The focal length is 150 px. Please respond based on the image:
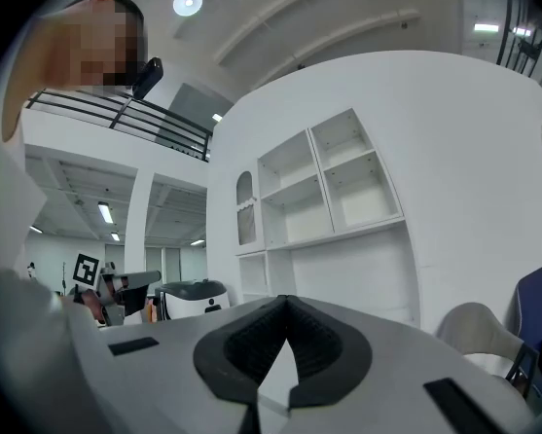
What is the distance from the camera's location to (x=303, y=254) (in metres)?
0.944

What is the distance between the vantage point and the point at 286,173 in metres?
1.137

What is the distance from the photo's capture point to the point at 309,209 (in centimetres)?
94.9

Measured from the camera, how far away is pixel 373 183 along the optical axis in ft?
2.320

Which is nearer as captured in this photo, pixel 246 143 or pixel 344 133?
pixel 344 133

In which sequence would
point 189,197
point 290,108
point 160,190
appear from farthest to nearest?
point 189,197, point 160,190, point 290,108

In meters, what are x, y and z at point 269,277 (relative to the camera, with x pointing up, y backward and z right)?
(-0.342, -0.789, -0.015)

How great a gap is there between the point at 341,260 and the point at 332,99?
4.081 ft

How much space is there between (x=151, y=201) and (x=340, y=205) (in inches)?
121.43

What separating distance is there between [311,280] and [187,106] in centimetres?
548.9

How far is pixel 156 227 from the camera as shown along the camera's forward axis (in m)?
3.611

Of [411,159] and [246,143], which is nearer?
[411,159]

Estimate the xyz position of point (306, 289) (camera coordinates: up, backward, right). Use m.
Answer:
(-0.478, -0.882, 0.224)

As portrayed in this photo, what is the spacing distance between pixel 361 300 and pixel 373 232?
38.4 cm

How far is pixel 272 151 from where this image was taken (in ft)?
3.151

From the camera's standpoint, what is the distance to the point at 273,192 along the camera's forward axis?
2.848 feet

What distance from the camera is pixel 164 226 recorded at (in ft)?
11.957

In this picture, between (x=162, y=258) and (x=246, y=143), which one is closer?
(x=246, y=143)

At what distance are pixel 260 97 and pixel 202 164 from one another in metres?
1.315

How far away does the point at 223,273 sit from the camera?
1512mm

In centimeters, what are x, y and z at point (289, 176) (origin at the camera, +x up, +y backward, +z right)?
(31.5, -111.6, 14.1)

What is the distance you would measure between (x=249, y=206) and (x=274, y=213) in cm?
17.6

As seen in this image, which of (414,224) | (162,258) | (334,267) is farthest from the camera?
(162,258)
